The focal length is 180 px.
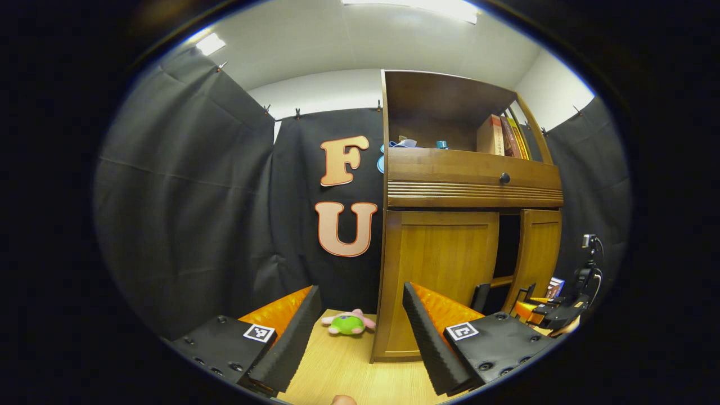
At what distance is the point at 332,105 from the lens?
1.068m

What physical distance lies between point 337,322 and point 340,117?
1.244 m

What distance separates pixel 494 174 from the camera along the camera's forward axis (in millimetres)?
323

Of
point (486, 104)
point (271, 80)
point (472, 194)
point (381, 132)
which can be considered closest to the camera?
point (472, 194)

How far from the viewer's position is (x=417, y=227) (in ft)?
1.167

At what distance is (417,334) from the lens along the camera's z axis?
0.277 ft

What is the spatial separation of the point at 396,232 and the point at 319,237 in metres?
0.629

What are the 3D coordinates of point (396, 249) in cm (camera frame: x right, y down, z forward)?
(7.6, 10.6, 35.8)

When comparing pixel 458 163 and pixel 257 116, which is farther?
pixel 257 116

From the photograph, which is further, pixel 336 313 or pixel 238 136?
pixel 336 313

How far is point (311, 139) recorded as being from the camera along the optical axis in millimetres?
1004

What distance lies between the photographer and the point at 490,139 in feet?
1.712

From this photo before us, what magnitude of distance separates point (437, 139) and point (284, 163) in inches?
33.34

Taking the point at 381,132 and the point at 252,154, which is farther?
the point at 381,132

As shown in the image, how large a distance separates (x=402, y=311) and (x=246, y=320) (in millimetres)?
377

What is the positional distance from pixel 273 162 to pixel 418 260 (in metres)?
0.979

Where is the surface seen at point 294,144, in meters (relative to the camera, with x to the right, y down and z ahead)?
(-0.404, -0.420, 1.004)

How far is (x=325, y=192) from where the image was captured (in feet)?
3.049

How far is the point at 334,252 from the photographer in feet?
2.885

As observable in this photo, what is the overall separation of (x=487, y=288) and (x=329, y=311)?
0.847 metres

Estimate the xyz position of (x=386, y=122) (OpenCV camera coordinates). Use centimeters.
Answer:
(7.5, -26.0, 44.9)

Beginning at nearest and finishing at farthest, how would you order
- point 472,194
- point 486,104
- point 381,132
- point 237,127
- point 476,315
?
1. point 476,315
2. point 472,194
3. point 486,104
4. point 237,127
5. point 381,132

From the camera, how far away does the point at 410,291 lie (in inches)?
5.10
